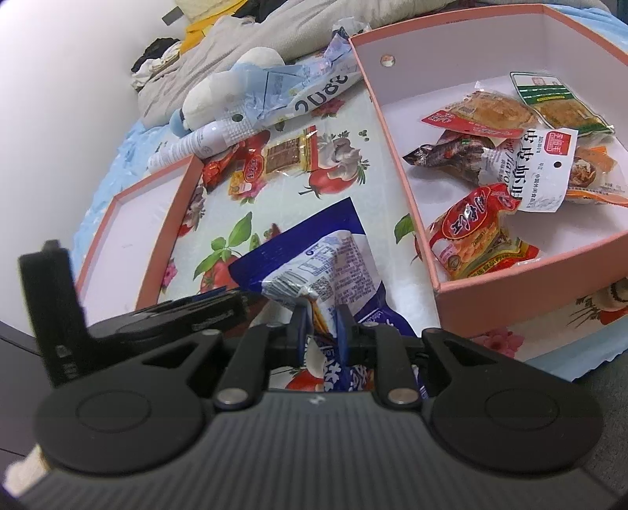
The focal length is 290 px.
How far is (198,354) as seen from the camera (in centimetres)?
7.2

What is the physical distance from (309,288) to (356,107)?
36.3 centimetres

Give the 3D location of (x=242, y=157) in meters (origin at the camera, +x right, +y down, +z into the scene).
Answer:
(-0.125, -0.143, 0.460)

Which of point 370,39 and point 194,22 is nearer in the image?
point 370,39

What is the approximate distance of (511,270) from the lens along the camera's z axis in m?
0.10

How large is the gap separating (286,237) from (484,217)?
0.518ft

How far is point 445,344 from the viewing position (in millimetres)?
80

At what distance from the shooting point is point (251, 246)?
1.145 feet

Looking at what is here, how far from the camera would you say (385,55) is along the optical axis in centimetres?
32.0

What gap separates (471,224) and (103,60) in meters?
2.20

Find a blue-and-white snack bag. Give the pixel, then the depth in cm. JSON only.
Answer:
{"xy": [314, 267], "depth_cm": 14.3}

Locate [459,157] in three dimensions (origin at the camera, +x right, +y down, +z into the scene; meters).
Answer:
(0.136, -0.082, 0.249)

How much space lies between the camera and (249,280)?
5.96 inches

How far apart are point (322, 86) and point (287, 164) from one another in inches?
5.35

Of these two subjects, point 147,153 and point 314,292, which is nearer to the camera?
point 314,292

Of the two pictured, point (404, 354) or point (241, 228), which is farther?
point (241, 228)

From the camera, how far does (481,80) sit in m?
0.33

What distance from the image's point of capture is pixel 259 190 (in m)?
0.40
